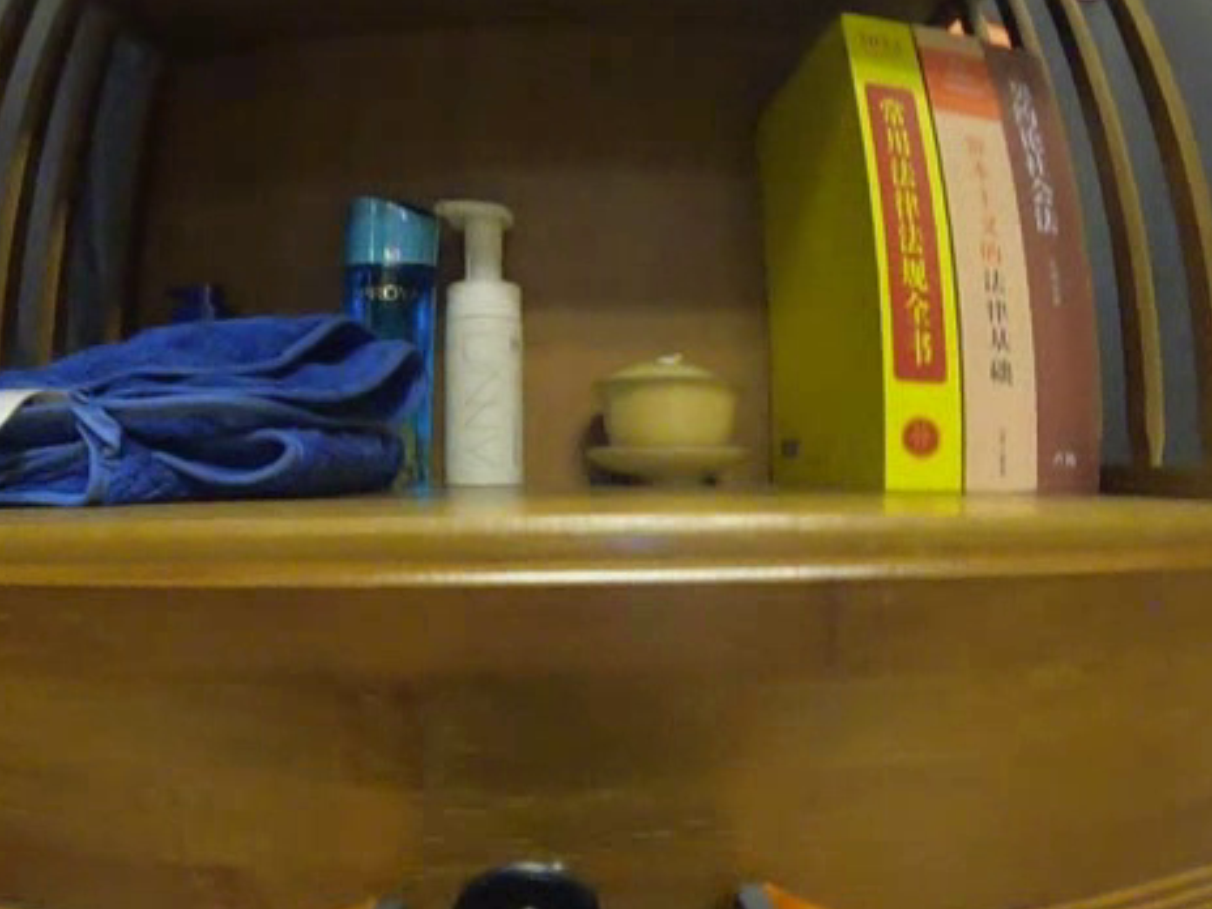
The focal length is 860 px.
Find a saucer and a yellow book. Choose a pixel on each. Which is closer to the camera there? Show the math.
Saucer: pixel (659, 463), depth ≈ 45.3 cm
Yellow book: pixel (868, 403), depth ≈ 37.4 cm
Comparison: 37.4 < 45.3
Closer: yellow book
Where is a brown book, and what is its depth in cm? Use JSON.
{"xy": [1030, 103], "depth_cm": 33.5}
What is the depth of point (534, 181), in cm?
50.3
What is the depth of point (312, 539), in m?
0.160
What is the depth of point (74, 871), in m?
0.158
